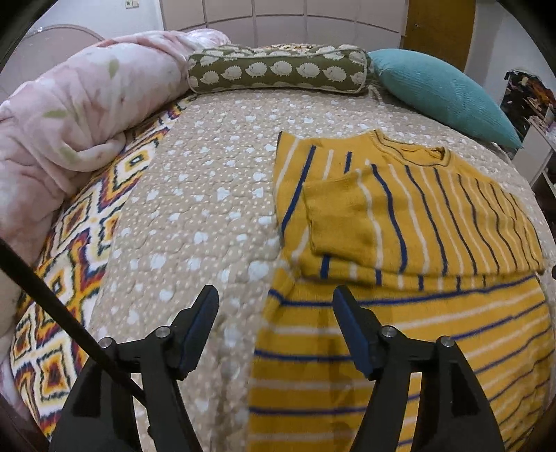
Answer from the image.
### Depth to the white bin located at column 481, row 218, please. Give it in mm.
I don't see any white bin in this image.

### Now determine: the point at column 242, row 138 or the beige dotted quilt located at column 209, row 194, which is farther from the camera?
the point at column 242, row 138

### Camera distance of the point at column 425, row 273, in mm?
142 mm

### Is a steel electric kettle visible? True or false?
false

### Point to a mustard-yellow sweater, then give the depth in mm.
column 416, row 222, 159 mm

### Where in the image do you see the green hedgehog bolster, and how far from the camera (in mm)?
column 278, row 71, 337 mm

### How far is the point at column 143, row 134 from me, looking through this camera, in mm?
342 mm

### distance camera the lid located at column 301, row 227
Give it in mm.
I don't see any lid in this image.

